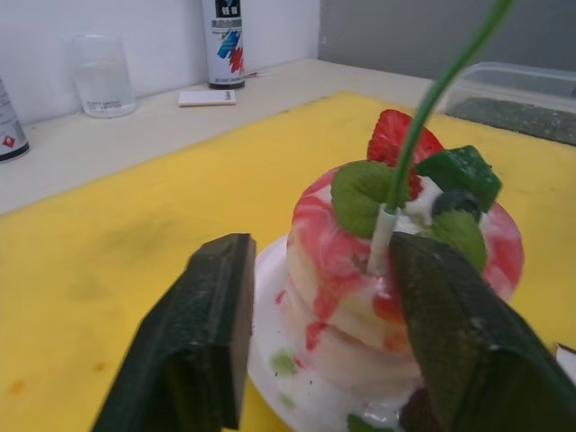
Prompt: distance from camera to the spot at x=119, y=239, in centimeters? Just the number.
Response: 23.3

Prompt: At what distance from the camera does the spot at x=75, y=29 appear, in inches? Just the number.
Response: 17.8

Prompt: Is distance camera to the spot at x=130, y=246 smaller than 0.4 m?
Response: yes

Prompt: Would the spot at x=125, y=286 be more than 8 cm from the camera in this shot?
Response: yes

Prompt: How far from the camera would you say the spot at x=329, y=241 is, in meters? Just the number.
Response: 0.112

